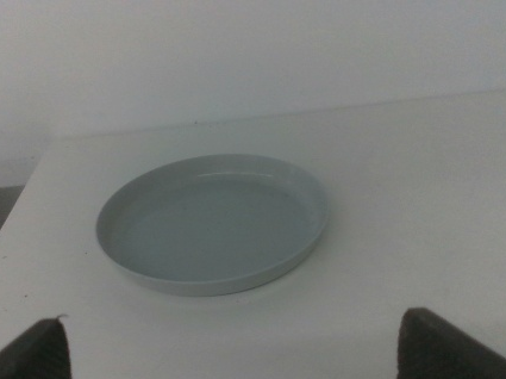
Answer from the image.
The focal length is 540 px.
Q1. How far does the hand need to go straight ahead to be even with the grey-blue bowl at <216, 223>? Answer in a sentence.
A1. The axial distance from the jaws to the grey-blue bowl at <216, 223> is 0.305 metres.

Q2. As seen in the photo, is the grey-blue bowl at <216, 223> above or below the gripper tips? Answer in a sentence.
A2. The grey-blue bowl at <216, 223> appears above the gripper tips in the photo.

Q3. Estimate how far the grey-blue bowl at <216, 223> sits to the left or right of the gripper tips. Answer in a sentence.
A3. Seen from the wrist camera, the grey-blue bowl at <216, 223> is offset from the fingertips by 0.004 metres to the left.

